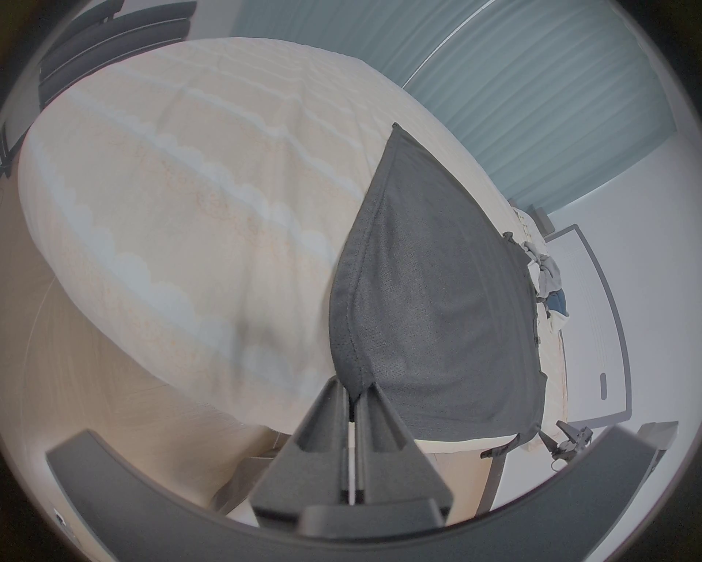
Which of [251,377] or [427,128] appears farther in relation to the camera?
[427,128]

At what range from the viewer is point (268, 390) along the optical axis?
84 millimetres

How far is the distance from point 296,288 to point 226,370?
2.20 inches

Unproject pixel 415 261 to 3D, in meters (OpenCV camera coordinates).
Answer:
(0.058, -0.018, 0.163)

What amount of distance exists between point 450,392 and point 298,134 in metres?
0.271

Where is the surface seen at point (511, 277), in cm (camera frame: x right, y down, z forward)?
(35.7, -0.8, 34.1)

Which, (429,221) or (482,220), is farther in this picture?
(482,220)

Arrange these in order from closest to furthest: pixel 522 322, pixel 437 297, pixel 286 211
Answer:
pixel 286 211 < pixel 437 297 < pixel 522 322

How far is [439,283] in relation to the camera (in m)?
0.173

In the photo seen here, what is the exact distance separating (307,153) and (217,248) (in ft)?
0.382

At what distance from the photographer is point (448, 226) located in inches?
8.99

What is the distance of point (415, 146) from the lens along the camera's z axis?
0.294 meters

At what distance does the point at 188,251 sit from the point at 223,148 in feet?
0.282

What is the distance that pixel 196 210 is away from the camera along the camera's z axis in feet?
0.276

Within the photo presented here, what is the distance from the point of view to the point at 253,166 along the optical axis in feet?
0.368

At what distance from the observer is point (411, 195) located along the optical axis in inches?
8.27

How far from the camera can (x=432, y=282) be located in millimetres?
167

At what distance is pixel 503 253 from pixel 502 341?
0.243 m

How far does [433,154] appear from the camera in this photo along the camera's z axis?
361 millimetres

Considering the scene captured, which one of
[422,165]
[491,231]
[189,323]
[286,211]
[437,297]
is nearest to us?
[189,323]

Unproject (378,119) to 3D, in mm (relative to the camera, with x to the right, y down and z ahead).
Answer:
(50, -287, 272)

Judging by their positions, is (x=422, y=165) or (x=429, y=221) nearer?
(x=429, y=221)

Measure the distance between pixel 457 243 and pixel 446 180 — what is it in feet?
0.558
